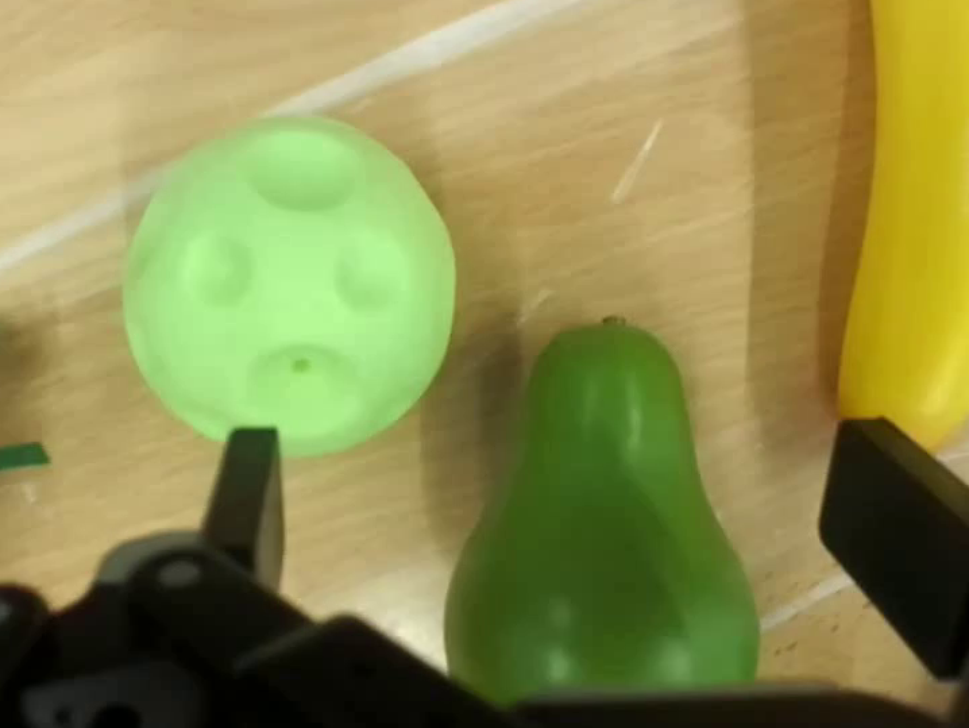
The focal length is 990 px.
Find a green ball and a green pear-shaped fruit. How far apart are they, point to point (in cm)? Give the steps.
Green ball: pixel (292, 264), depth ~ 17.3 cm
Green pear-shaped fruit: pixel (598, 604), depth ~ 17.8 cm
Difference in the image plane ~ 8.1 cm
Depth difference = 17.8 - 17.3 = 0.5 cm
Distance = sqrt(difference in the image plane**2 + depth difference**2) = sqrt(8.1**2 + 0.5**2) = 8.1 cm
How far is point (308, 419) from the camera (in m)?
0.192
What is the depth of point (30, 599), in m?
0.104
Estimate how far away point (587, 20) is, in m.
0.206
